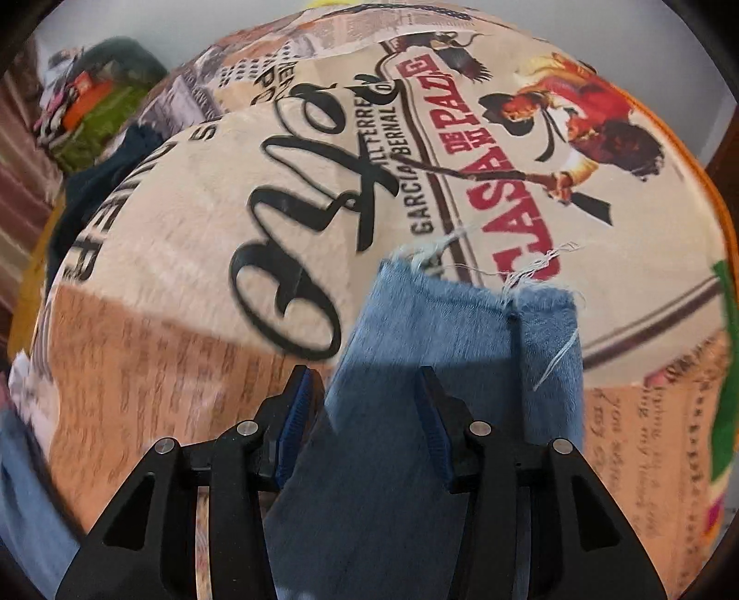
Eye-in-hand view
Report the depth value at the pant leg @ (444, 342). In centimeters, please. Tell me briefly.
It's about 12.1 cm away.
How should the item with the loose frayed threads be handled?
Gently, without pulling the loose threads
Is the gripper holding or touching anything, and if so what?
Apparently the blue denim fabric
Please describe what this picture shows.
Black gripper jaws are at a piece of blue denim with a frayed end, lying on a rounded fabric surface printed with lettering and newspaper-style pictures.
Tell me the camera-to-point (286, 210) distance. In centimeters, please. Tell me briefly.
Point (286, 210) sits about 13.5 cm away.
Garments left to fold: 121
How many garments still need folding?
121 garments
